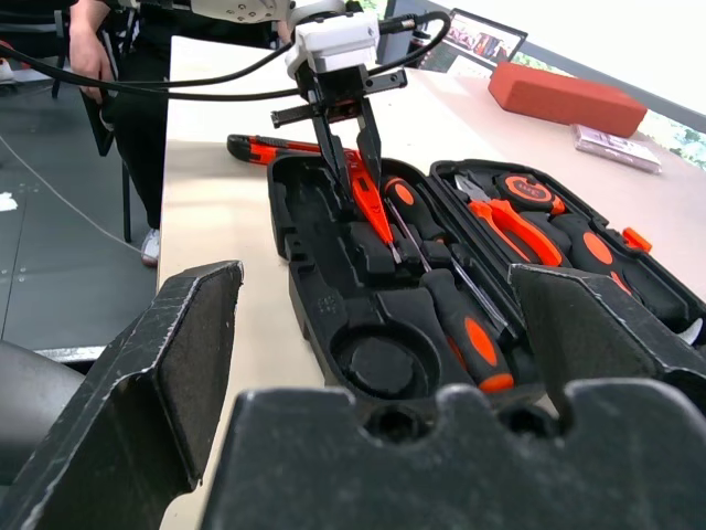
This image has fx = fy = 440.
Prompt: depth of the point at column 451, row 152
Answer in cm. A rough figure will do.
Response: 52

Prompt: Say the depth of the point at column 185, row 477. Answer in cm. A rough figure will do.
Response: 7

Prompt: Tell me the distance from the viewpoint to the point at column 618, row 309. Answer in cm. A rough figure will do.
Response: 7

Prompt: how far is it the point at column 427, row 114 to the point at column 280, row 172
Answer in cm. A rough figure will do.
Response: 34

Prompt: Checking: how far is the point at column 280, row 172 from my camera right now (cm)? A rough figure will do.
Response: 35

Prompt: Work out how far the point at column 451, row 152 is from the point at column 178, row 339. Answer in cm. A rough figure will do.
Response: 49

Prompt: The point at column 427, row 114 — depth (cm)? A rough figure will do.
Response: 61

